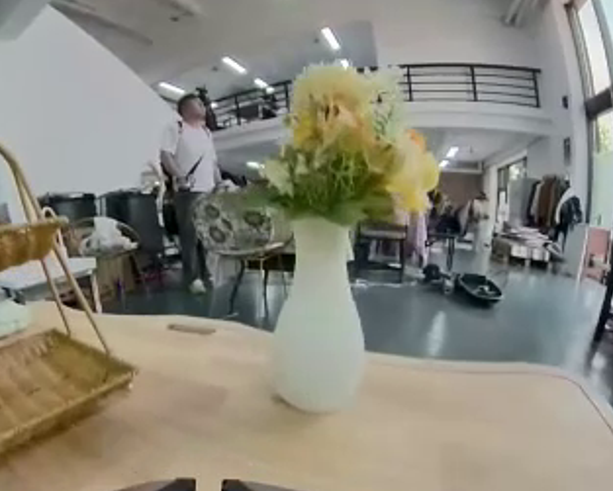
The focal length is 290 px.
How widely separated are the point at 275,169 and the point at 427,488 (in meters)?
0.282

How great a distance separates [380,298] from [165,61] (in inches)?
270.23

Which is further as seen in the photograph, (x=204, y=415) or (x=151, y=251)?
(x=151, y=251)

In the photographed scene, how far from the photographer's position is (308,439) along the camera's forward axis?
0.245m

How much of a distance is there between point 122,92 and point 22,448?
168.28 inches

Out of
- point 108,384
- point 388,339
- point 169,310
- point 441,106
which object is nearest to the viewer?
point 108,384

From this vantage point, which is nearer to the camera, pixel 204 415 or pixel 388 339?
pixel 204 415

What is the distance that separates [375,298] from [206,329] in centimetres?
193.6

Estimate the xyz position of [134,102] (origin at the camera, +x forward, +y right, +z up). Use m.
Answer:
(3.493, -2.082, 2.028)

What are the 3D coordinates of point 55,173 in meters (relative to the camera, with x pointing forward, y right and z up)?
(2.200, -2.225, 0.850)

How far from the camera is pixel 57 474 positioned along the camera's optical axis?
14.2cm

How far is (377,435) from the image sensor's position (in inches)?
10.15

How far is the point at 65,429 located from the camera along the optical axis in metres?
0.200

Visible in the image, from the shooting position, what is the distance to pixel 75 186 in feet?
8.037

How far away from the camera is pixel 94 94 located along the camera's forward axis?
9.095 feet

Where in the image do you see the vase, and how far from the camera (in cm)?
(320, 337), 27.7 cm

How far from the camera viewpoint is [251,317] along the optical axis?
1.792 meters

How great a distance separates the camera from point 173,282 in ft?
9.257
